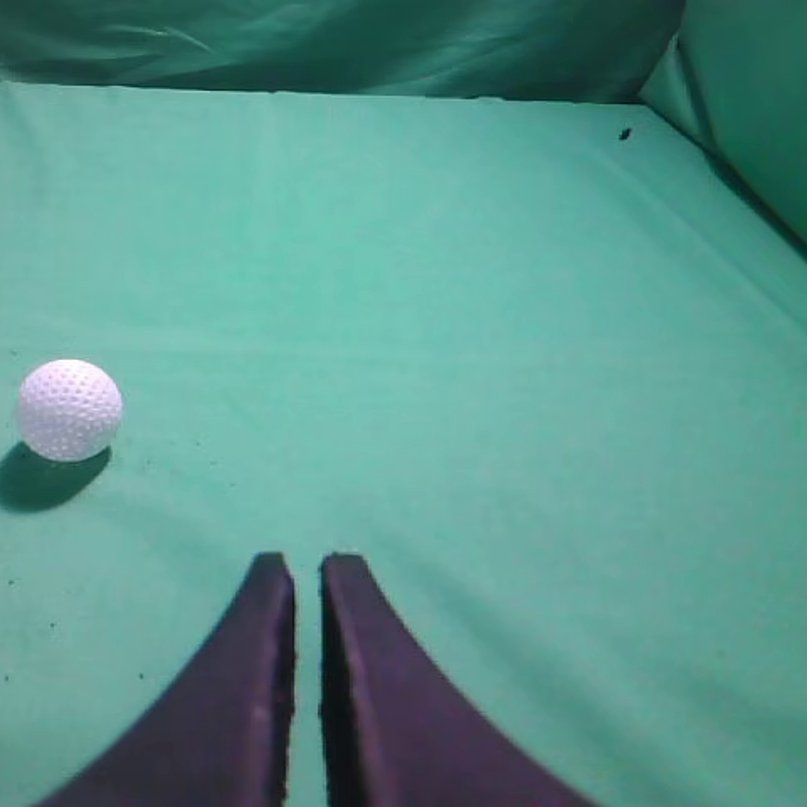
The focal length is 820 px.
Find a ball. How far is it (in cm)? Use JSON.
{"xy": [71, 402], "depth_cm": 30.8}
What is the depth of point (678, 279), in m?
0.46
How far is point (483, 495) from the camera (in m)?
0.32
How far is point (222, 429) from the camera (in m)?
0.35
